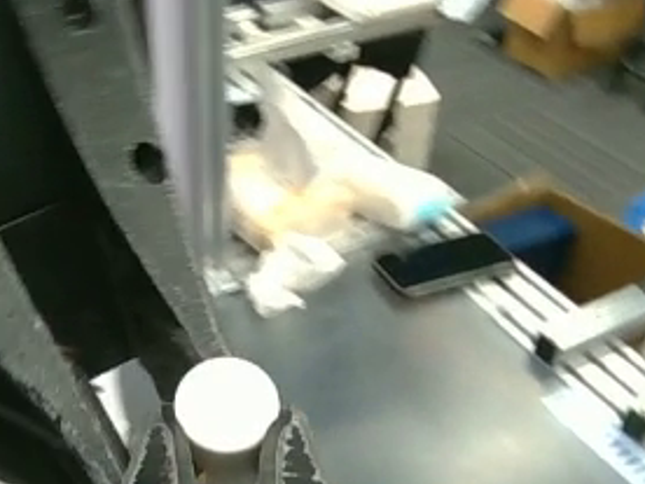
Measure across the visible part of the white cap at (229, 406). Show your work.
True size ≈ 1.5 cm
Endpoints: (174, 406), (279, 406)
Apparent size = 279 − 174 = 105 px
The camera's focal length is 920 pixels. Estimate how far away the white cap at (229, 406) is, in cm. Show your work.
Distance = focal length × true size / apparent size = 920 × 1.5 / 105 = 13.1 cm
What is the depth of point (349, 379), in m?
0.853
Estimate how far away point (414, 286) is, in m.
0.944
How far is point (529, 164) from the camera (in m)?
2.699
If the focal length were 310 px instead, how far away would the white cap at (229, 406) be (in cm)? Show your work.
Distance = focal length × true size / apparent size = 310 × 1.5 / 105 = 4.4 cm
